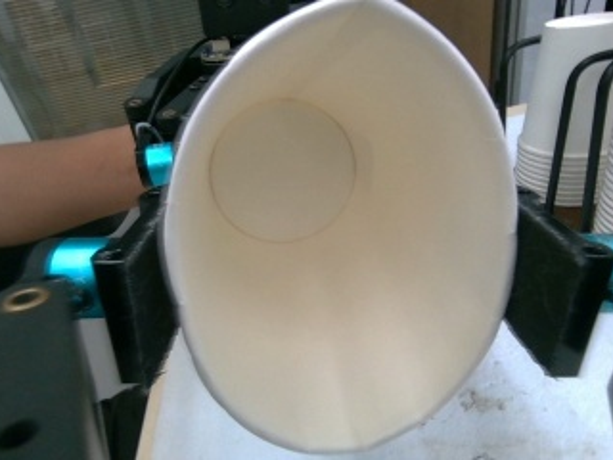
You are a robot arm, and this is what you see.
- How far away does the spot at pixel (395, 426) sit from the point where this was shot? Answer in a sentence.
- The depth is 92mm.
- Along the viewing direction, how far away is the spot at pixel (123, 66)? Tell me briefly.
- About 1975mm from the camera.
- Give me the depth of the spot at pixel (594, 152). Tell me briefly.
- About 264mm from the camera.
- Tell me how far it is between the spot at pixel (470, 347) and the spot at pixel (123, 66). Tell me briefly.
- About 2245mm apart.
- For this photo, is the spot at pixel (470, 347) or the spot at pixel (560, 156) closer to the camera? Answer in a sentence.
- It looks like the spot at pixel (470, 347) is nearer.
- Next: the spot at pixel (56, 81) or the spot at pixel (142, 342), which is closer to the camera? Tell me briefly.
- Should be the spot at pixel (142, 342).
